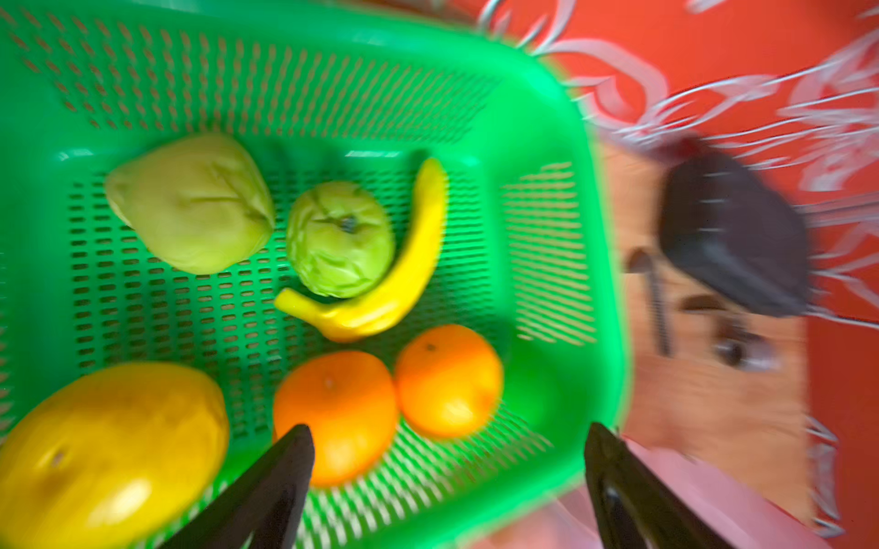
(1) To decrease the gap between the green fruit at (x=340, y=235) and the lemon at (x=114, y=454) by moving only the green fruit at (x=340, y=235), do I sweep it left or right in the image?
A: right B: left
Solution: B
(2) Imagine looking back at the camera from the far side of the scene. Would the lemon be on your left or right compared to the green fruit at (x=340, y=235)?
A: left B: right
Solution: B
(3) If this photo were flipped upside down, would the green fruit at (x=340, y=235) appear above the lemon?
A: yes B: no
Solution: B
